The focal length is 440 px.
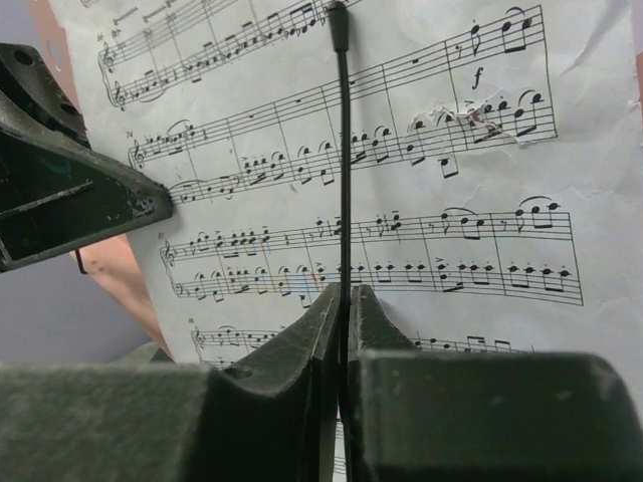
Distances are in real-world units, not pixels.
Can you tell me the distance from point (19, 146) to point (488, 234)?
203 mm

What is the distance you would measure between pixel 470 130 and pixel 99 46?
0.544ft

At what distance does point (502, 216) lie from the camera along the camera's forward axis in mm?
118

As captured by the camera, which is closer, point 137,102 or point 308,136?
point 308,136

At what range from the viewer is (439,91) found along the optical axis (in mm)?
119

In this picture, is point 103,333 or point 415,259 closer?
point 415,259

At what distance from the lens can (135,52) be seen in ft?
0.612

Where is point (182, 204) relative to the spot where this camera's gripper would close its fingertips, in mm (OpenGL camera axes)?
(-69, 34, -46)

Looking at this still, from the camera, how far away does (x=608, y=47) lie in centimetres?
9.3

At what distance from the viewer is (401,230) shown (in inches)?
5.13

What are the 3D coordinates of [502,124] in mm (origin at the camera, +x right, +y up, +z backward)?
(48, 31, -111)

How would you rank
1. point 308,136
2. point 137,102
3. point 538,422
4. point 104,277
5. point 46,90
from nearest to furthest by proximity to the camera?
point 538,422 → point 308,136 → point 137,102 → point 46,90 → point 104,277

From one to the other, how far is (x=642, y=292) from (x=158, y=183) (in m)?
0.184

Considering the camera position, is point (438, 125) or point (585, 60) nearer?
point (585, 60)

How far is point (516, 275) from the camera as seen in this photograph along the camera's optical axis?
12.1cm

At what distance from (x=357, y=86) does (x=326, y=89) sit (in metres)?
0.017

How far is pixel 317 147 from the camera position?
0.149 metres

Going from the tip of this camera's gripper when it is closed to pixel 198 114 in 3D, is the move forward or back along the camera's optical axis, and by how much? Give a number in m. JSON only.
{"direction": "forward", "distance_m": 0.028}

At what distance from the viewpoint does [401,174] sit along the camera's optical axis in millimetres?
125

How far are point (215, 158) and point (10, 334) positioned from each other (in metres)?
0.767

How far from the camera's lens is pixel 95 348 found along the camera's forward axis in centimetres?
86.7

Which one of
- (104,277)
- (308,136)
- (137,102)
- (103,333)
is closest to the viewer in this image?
(308,136)

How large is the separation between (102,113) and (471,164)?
16.7cm

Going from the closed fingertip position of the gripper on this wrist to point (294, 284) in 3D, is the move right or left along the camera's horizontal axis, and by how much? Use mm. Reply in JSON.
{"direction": "left", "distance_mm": 20}

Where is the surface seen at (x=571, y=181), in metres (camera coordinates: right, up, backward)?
(0.065, 0.016, -0.106)

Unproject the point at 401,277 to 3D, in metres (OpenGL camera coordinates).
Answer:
(0.025, -0.012, -0.136)

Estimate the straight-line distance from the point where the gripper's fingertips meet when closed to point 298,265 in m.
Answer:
0.028
